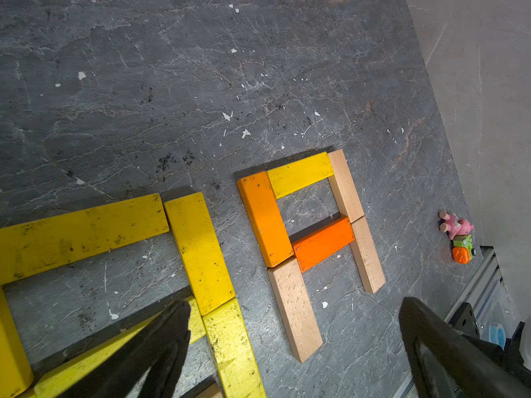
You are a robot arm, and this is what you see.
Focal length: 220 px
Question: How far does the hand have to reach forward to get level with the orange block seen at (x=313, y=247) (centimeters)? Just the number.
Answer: 13.1

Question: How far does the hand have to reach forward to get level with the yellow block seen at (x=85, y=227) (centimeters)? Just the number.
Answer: 6.0

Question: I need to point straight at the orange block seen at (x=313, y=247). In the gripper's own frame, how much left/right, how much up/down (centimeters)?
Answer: right by 1.9 and down by 7.6

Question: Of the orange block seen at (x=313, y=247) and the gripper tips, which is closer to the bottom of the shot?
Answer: the gripper tips

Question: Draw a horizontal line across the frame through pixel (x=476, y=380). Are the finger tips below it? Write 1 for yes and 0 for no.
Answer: 0

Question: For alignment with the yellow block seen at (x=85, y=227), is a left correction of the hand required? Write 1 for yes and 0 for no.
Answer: 1

